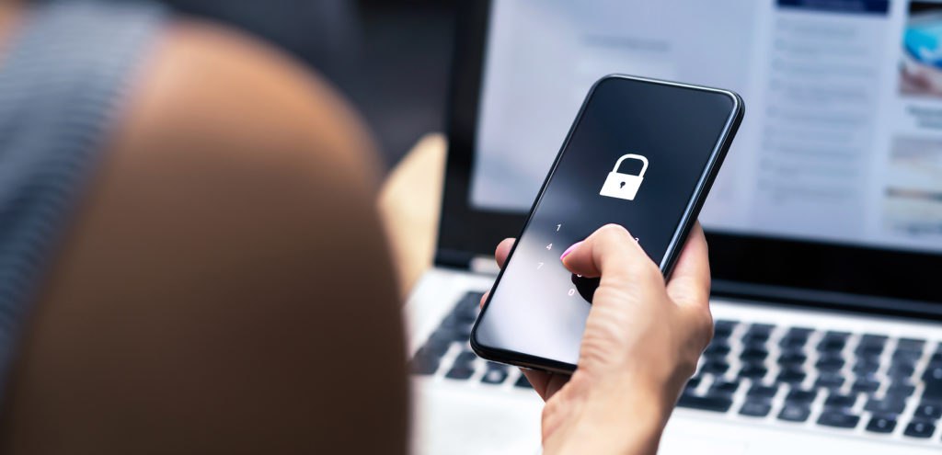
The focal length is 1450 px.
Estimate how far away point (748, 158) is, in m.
0.82
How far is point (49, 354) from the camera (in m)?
0.37
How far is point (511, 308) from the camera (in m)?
0.65
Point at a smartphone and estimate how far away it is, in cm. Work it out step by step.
Location: (598, 187)
Edges: (494, 360), (697, 88)
Apparent size = √((697 - 494)² + (360 - 88)²) = 339 px
Real size ≈ 15.5 cm
Depth = focal length × real size / apparent size = 1450 × 15.5 / 339 = 66.3 cm
